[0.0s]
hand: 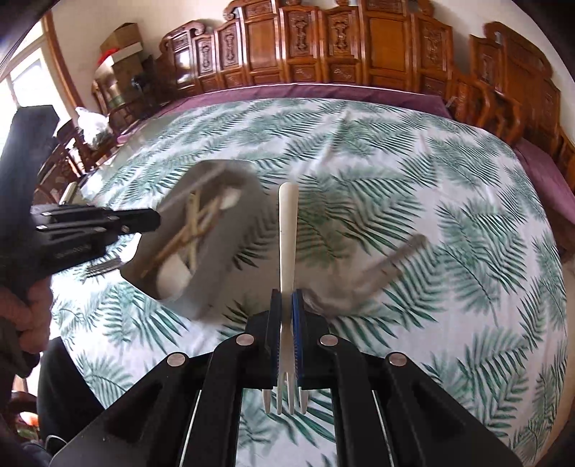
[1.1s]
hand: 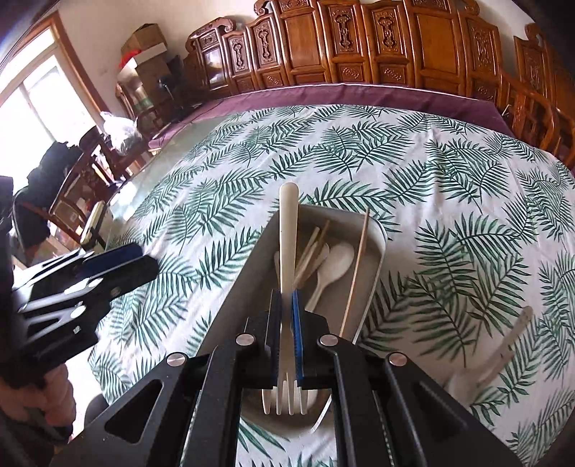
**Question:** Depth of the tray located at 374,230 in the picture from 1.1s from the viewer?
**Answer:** 0.204 metres

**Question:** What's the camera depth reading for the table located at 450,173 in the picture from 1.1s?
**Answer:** 0.269 metres

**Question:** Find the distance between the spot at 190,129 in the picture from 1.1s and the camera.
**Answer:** 0.713 metres

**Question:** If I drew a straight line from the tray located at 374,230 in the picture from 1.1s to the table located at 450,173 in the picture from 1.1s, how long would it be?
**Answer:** 0.210 metres

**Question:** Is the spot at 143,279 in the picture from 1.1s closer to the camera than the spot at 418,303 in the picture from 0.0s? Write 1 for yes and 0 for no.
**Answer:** 1

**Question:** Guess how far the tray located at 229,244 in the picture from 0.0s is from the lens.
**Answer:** 0.247 metres

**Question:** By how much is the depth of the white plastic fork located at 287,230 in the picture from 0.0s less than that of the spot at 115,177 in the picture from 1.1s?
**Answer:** 0.925 metres

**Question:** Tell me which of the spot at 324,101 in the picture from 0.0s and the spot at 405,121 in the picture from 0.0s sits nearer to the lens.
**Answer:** the spot at 405,121 in the picture from 0.0s

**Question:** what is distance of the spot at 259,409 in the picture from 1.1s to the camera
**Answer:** 0.167 metres

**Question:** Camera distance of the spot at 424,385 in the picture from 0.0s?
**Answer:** 0.051 metres

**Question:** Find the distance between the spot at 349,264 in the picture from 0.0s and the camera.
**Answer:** 0.233 metres

